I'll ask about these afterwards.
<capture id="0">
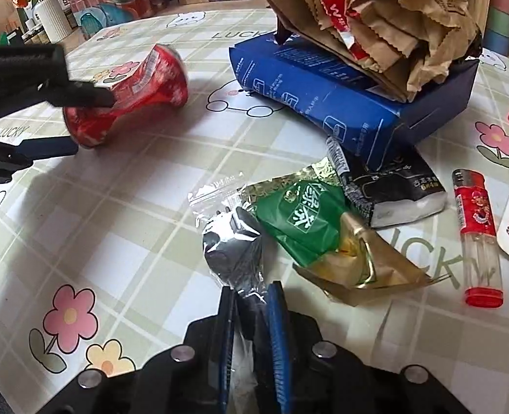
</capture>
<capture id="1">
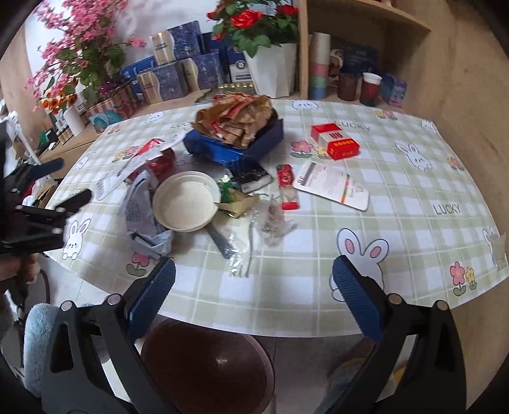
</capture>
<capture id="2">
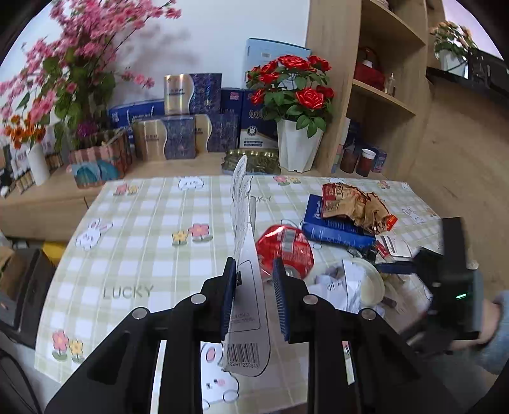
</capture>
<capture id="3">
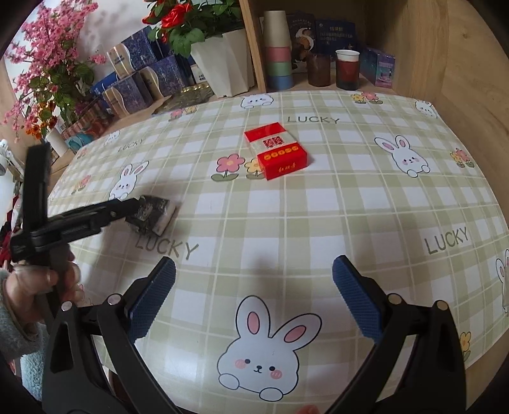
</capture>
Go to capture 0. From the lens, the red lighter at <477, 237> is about 122 millimetres away.
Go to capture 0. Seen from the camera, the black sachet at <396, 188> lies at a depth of 139 millimetres.
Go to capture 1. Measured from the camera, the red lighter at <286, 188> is 274 millimetres away.
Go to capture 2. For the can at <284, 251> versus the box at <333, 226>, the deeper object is the box.
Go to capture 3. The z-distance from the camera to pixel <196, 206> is 237 millimetres.
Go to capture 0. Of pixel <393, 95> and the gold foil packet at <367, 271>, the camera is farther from pixel <393, 95>.
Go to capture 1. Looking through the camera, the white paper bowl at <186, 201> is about 263 millimetres away.
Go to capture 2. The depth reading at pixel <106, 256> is 283 millimetres.
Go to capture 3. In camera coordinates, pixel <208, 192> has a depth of 247 millimetres.
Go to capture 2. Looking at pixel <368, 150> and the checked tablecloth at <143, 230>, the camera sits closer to the checked tablecloth at <143, 230>.
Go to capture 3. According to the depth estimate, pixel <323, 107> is 333 millimetres from the camera.
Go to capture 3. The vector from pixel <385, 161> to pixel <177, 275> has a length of 302 millimetres.
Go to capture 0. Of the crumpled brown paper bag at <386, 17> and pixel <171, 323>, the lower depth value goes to the crumpled brown paper bag at <386, 17>.
